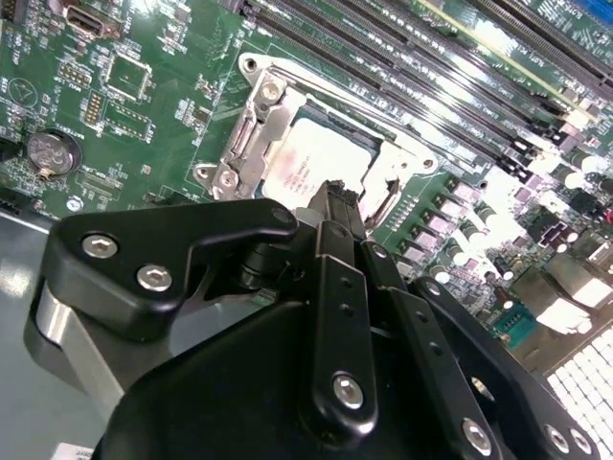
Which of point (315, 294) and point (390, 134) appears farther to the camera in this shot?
point (390, 134)

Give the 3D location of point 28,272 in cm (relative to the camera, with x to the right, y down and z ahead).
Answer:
(-12.7, 2.1, 17.1)

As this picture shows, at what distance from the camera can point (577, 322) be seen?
0.197 metres

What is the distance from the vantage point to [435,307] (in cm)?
11.4

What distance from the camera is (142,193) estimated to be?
0.191 meters

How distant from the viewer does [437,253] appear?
0.688ft

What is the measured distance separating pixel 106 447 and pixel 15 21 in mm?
178

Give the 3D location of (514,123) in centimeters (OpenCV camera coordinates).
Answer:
(9.6, -4.7, 17.2)

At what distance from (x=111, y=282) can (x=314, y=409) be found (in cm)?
4.2

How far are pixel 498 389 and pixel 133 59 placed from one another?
17.9 centimetres

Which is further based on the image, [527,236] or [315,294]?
[527,236]

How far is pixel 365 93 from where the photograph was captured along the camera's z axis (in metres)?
0.166

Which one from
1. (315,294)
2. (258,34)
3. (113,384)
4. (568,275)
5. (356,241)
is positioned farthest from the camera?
(568,275)

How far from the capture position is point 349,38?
0.505ft

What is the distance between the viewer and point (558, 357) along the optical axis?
0.205 meters

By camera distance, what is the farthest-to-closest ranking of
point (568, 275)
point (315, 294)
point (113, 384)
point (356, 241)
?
point (568, 275), point (356, 241), point (315, 294), point (113, 384)

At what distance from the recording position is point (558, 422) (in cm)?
8.6

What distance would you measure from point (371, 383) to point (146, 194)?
0.160m

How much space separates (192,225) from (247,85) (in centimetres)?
9.6

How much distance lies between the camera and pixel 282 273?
114 millimetres

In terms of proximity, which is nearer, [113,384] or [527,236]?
[113,384]

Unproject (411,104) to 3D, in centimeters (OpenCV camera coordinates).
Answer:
(4.7, -5.4, 16.8)

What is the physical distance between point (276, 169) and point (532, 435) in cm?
13.5
